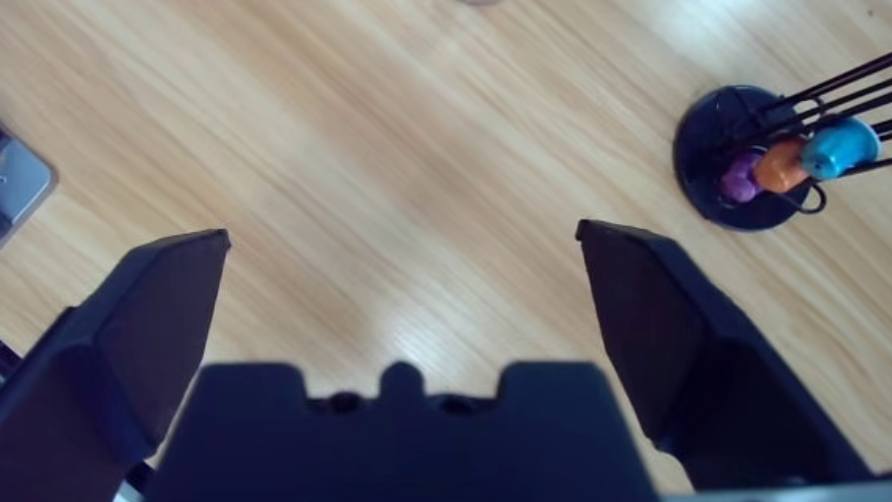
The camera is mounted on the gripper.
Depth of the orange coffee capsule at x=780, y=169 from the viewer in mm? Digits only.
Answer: 281
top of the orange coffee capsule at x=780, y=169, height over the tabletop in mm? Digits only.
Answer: 80
